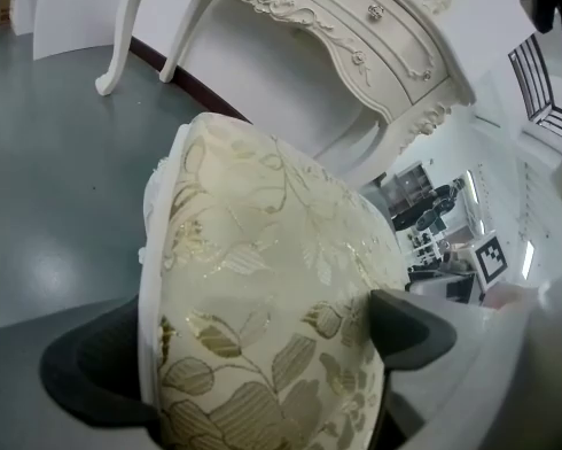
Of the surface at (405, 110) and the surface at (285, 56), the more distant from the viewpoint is the surface at (285, 56).
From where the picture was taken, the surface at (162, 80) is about 64.7 centimeters away.
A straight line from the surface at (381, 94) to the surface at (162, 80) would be 107.5 centimeters long.
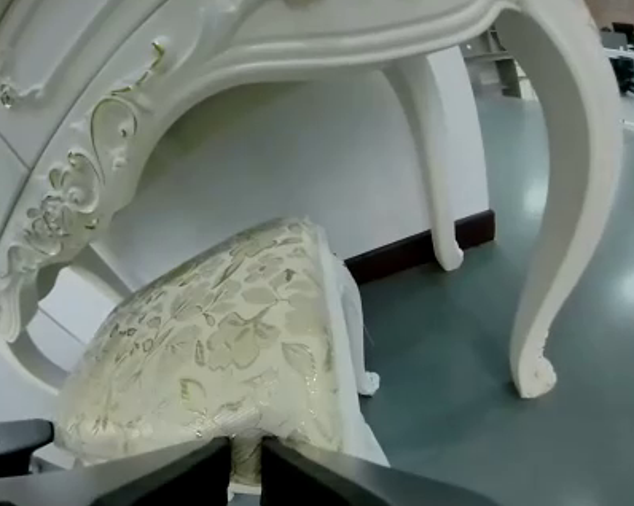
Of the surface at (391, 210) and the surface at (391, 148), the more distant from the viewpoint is the surface at (391, 210).
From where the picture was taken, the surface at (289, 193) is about 59.8 centimeters away.
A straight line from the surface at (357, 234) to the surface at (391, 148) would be 23.0 centimeters long.
